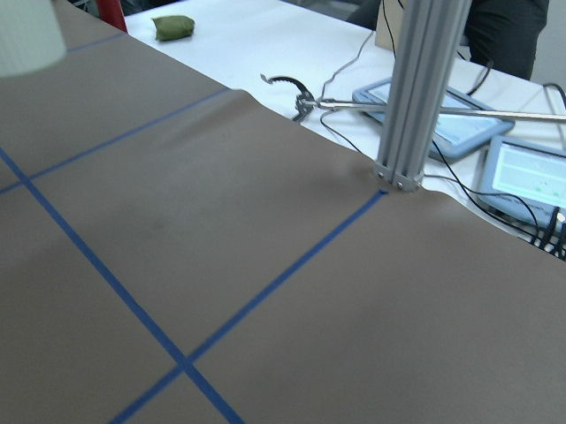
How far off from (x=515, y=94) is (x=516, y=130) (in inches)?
8.84

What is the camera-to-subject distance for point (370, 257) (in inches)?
20.05

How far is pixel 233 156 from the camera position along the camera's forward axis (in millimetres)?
666

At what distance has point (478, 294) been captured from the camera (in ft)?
1.535

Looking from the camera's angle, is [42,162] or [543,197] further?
[543,197]

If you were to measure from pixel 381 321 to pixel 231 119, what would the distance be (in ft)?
1.529

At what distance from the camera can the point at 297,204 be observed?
0.581 meters

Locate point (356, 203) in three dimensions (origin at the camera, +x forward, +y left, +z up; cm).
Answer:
(58.1, -10.5, 1.0)

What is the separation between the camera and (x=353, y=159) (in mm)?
658

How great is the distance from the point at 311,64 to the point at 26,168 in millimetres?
796

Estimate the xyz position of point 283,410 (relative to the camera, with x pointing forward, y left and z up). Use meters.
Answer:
(0.374, 0.000, -0.184)

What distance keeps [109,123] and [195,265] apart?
0.393 metres

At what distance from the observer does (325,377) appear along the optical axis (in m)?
0.397

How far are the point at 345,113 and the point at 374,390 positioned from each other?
69.7 cm

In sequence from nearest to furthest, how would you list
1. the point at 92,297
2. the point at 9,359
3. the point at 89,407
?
the point at 89,407 < the point at 9,359 < the point at 92,297

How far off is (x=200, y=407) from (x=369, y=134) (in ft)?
2.232

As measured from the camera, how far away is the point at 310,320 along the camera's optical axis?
0.444 meters

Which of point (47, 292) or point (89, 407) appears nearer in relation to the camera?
point (89, 407)

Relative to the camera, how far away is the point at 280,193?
0.599 m

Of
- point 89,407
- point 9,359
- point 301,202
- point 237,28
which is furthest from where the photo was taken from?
point 237,28

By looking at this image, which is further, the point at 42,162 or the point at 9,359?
the point at 42,162

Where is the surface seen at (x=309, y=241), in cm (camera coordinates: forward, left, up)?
(53.0, -3.4, -4.1)

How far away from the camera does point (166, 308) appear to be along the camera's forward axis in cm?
45.4
